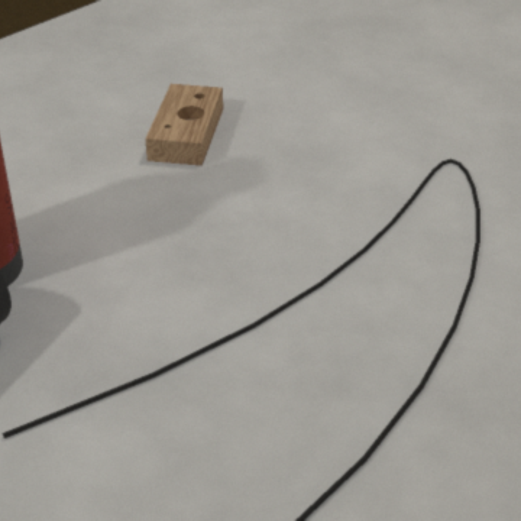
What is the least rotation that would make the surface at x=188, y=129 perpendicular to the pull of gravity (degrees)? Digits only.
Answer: 0
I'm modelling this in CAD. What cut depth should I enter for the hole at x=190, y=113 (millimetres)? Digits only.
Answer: 10
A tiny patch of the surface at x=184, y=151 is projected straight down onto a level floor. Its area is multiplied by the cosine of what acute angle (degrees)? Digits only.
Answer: 90
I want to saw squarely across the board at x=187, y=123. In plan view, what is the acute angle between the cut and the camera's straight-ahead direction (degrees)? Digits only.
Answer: 80
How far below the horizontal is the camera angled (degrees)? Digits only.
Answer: 39
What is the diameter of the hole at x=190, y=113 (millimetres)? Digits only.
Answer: 19
